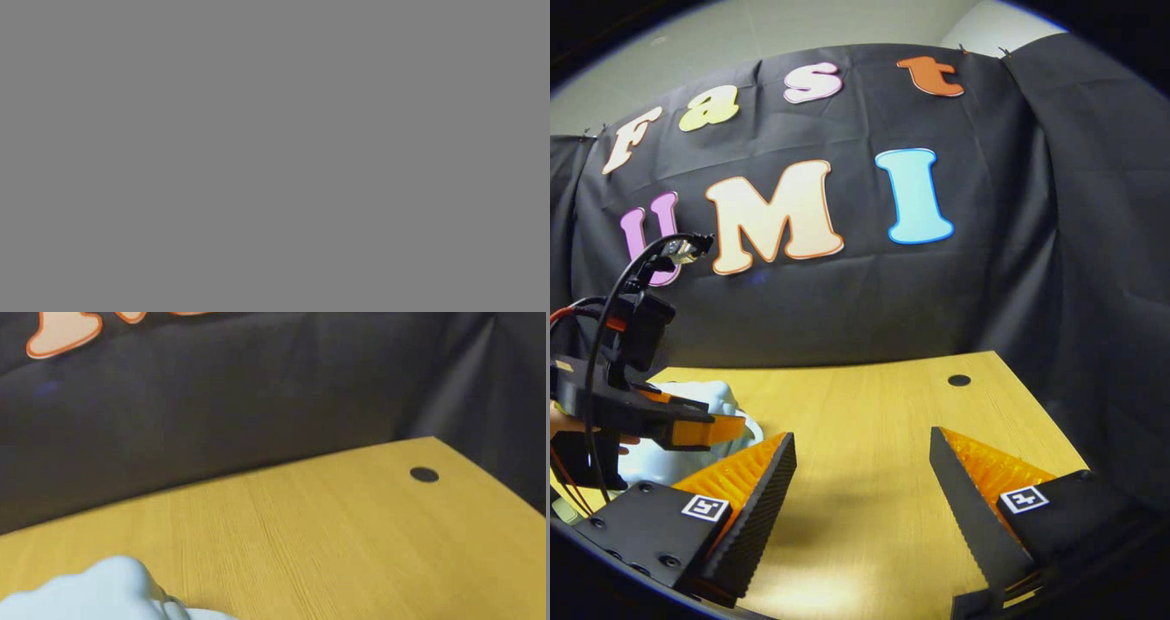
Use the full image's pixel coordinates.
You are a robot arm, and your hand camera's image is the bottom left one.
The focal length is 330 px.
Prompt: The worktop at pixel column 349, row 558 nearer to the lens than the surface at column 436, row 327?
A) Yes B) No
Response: A)

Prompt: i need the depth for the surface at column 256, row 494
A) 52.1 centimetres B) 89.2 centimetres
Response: A)

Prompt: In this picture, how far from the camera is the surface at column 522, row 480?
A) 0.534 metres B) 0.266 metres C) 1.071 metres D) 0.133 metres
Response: A)

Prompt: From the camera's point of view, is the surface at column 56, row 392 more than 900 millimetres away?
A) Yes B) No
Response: B)

